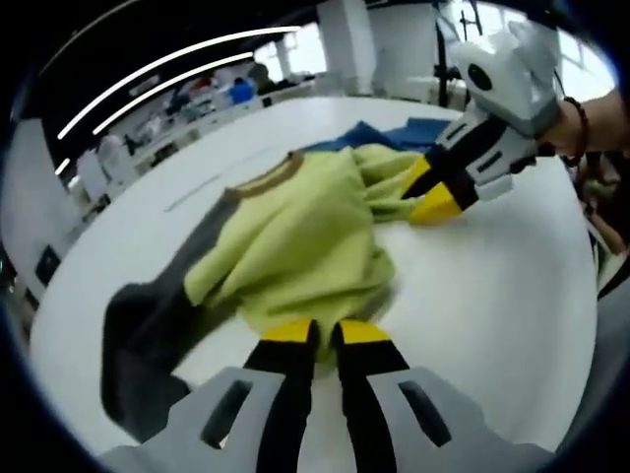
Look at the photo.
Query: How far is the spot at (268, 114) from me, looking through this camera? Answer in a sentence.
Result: The depth is 72.5 cm.
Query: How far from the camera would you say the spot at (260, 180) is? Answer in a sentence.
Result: I'd say 27.2 cm.
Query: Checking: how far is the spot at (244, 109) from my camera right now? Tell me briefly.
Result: Looks like 191.7 cm.
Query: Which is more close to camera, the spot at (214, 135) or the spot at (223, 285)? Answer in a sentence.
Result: The spot at (223, 285) is closer to the camera.
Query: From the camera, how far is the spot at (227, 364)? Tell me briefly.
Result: Depth: 11.0 cm.
